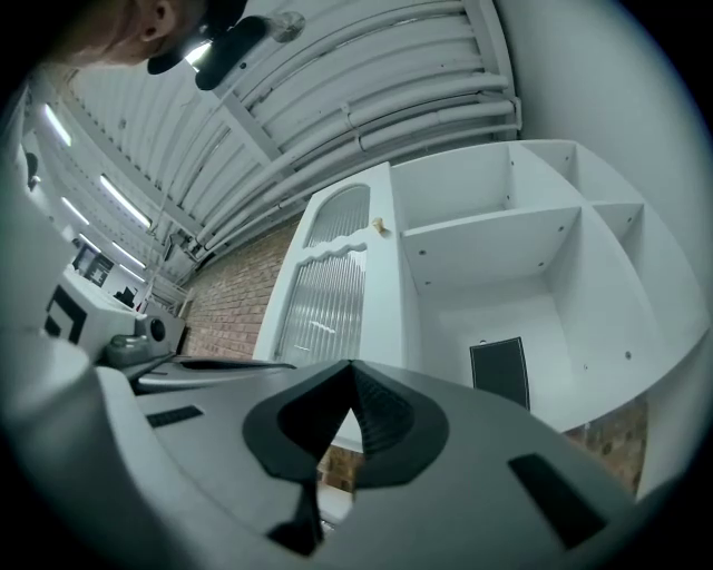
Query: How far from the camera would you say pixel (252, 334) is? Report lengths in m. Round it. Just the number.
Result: 0.83
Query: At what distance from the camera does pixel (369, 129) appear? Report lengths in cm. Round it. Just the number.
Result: 84
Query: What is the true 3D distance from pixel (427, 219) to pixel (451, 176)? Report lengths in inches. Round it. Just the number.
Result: 7
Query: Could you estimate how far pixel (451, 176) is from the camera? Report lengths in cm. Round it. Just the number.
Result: 44
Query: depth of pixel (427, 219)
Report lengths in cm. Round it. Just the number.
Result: 60
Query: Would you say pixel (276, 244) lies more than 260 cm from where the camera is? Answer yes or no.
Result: No
